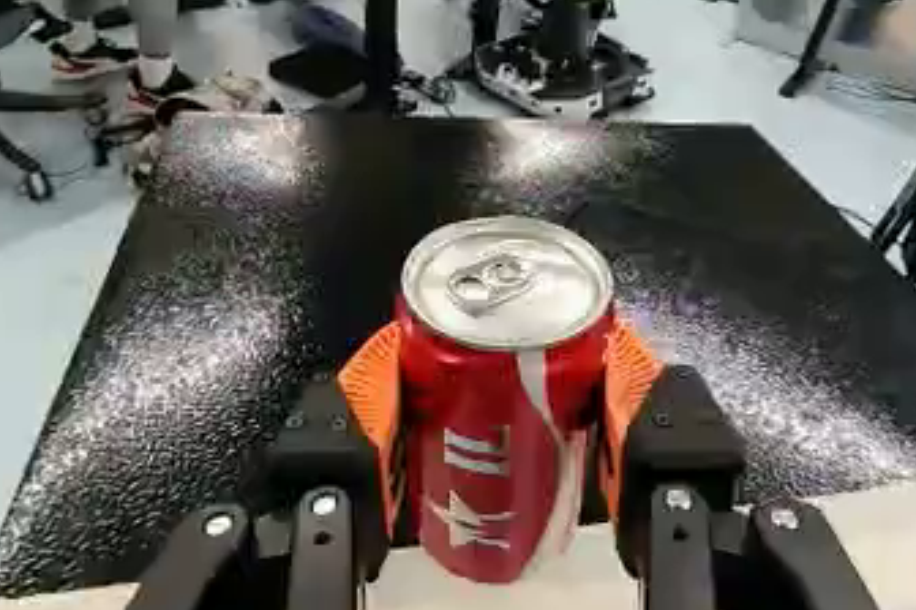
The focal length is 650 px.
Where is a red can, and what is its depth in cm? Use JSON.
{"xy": [505, 295], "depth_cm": 17.1}
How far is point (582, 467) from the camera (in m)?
0.19
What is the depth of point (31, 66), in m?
2.11
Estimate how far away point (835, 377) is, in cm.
33.4
